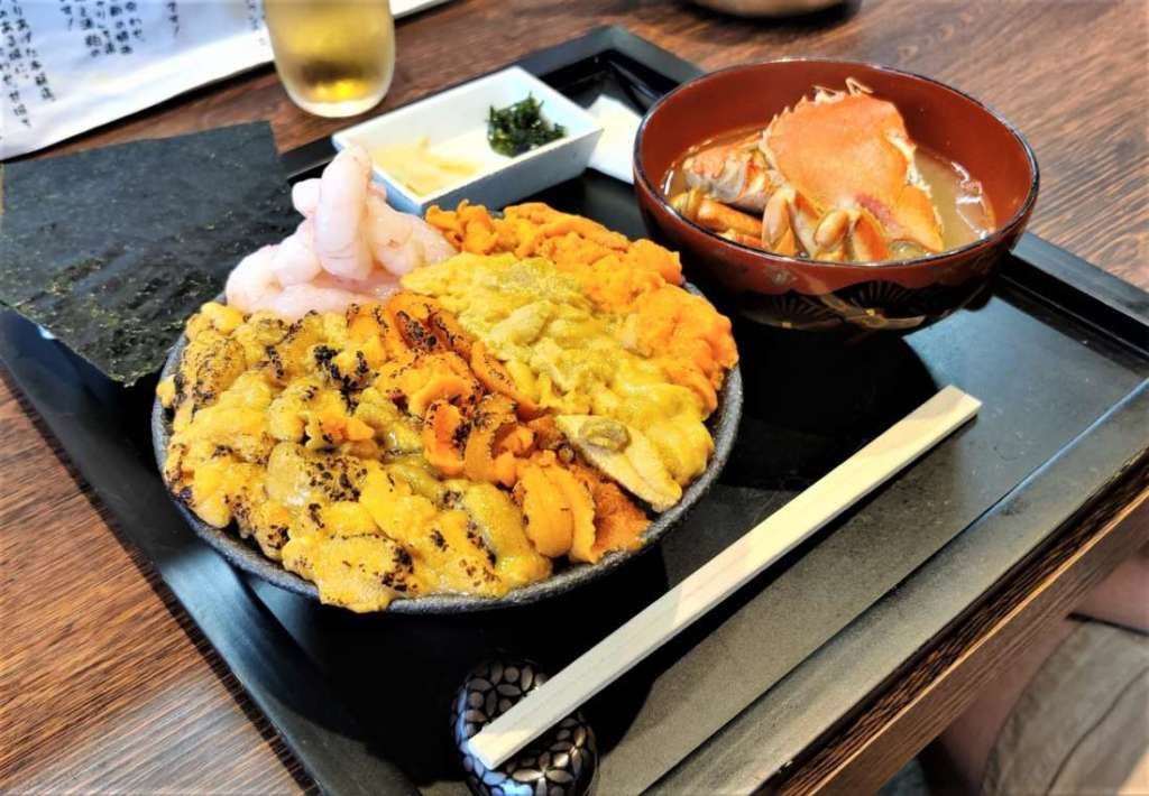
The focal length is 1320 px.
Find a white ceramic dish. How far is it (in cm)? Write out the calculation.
Pixel: (471, 145)
Endpoints: (336, 147), (600, 133)
Apparent span = sqrt((600 - 336)^2 + (147 - 133)^2) = 264 px
Physical span: about 10.3 cm
Depth = focal length * physical span / apparent span = 1320 * 10.3 / 264 = 51.5 cm
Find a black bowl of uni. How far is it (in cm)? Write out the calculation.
Pixel: (465, 601)
Endpoints: (198, 531), (699, 500)
Apparent span = sqrt((699 - 198)^2 + (531 - 500)^2) = 502 px
Physical span: about 12.6 cm
Depth = focal length * physical span / apparent span = 1320 * 12.6 / 502 = 33.1 cm
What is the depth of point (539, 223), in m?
0.410
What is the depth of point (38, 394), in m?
0.415
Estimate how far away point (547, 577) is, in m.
0.329
